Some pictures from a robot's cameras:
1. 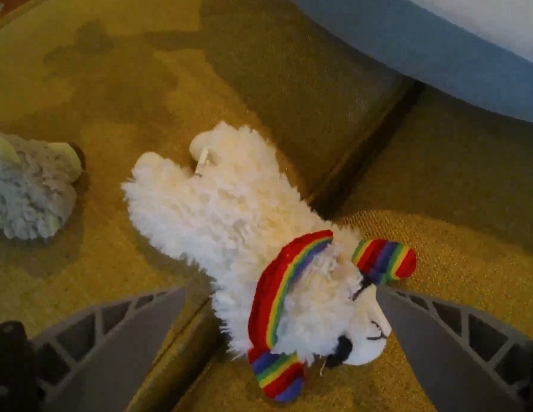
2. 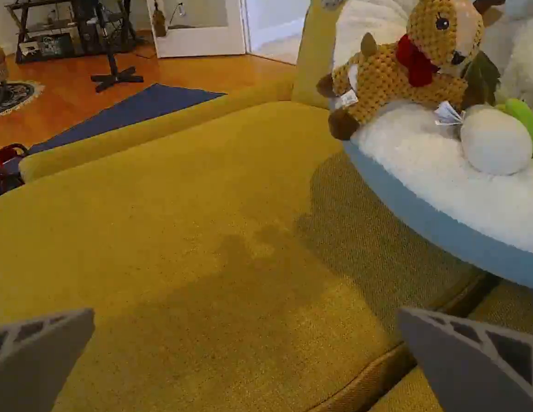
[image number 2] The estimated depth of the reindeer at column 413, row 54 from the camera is 410 mm.
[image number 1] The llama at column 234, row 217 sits 138 mm from the camera.
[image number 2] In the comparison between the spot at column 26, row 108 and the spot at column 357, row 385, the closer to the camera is the spot at column 357, row 385.
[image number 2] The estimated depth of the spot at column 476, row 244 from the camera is 362 mm.
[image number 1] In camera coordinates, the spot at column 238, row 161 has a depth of 157 mm.
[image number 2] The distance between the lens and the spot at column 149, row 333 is 400 mm.
